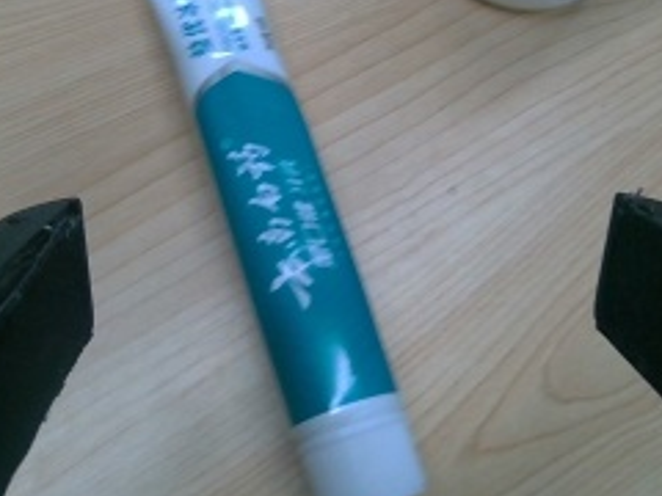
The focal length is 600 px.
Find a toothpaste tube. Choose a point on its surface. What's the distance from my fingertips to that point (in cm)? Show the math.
Where the fingertips would meet: at (332, 230), depth ≈ 11.4 cm
Toothpaste tube: at (318, 332), depth ≈ 15.3 cm
Ahead = object depth − fingertip depth = 15.3 − 11.4 = 3.9 cm
Right of the fingertips ≈ 0.0 cm
Down from the fingertips ≈ 2.9 cm
Total distance = √(ahead² + right² + down²) = √(3.9² + 0.0² + 2.9²) = 4.9 cm
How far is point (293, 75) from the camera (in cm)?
22.0
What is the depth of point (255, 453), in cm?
16.4
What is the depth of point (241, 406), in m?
0.169
